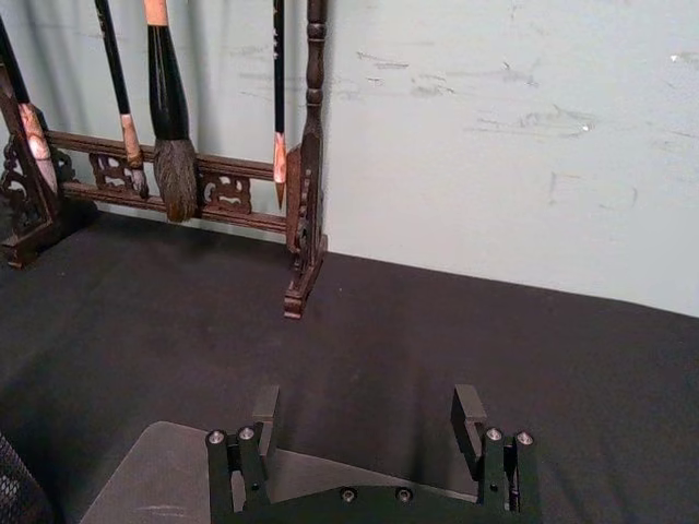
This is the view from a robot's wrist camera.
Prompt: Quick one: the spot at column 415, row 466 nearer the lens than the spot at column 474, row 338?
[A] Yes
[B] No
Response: A

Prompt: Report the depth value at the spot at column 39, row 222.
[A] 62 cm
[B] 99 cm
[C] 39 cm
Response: C

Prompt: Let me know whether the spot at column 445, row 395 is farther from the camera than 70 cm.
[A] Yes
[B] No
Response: B

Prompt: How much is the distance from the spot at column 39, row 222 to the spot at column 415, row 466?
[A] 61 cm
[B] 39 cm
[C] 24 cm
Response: B

